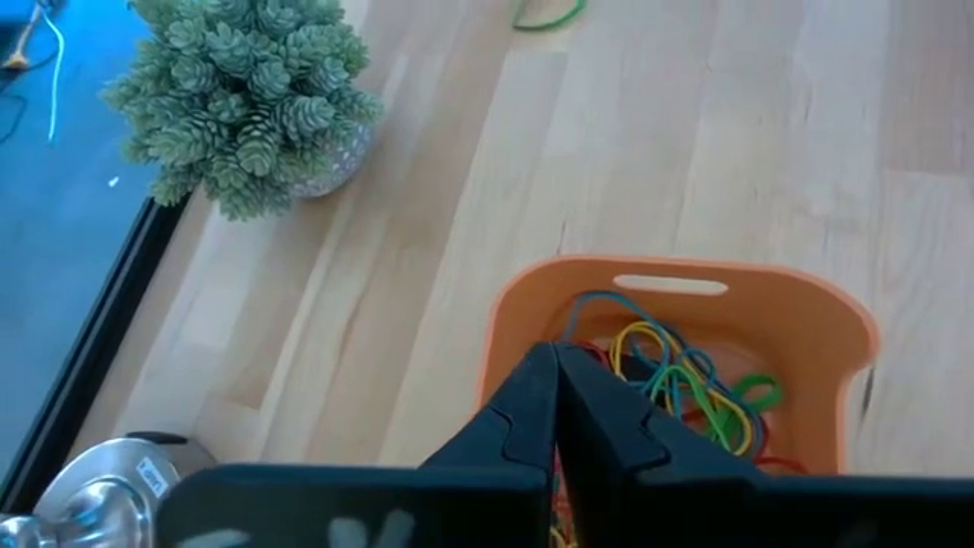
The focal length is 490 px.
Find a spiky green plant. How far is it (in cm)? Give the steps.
Position in the image: (242, 99)
Edges: (116, 110), (379, 110)
Apparent span = 379 - 116 = 263 px
True span ≈ 14.2 cm
Depth = focal length * true span / apparent span = 490 * 14.2 / 263 = 26.5 cm
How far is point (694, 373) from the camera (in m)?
0.236
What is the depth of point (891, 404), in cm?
22.8
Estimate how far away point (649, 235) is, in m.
0.287
